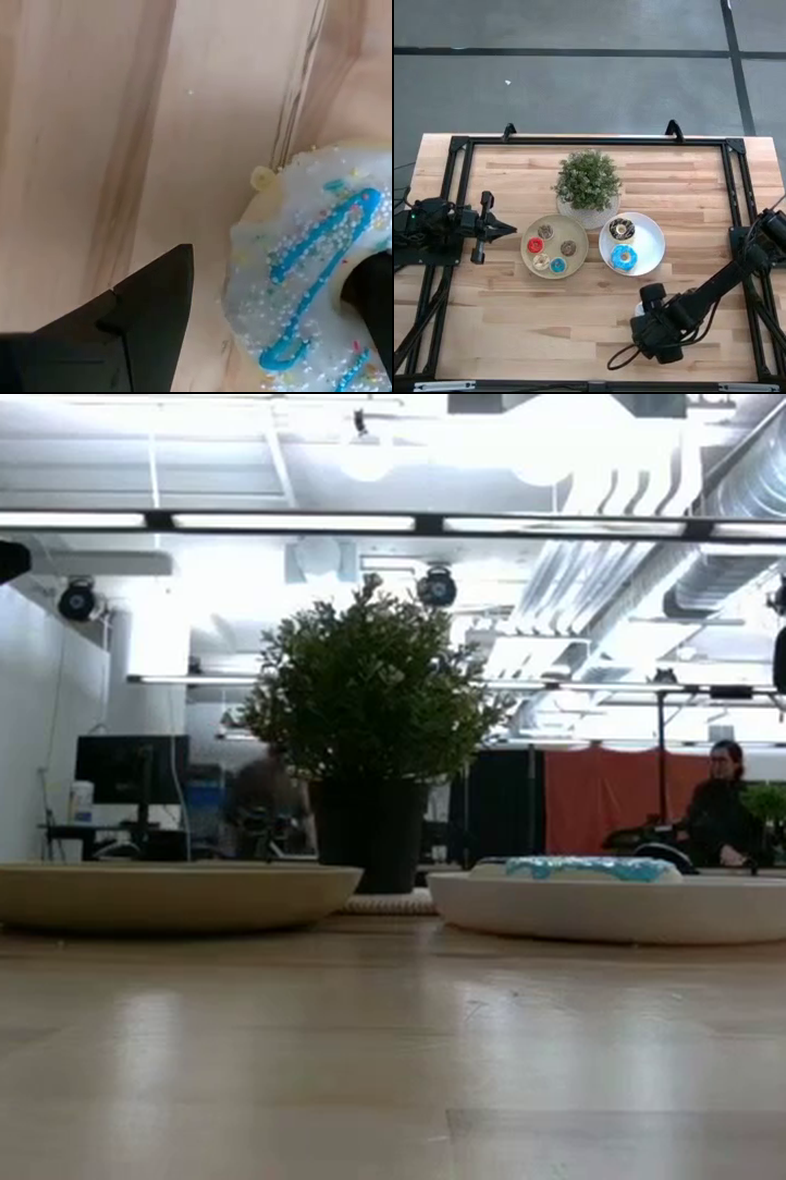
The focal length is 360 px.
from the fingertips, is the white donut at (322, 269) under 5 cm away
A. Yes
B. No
A
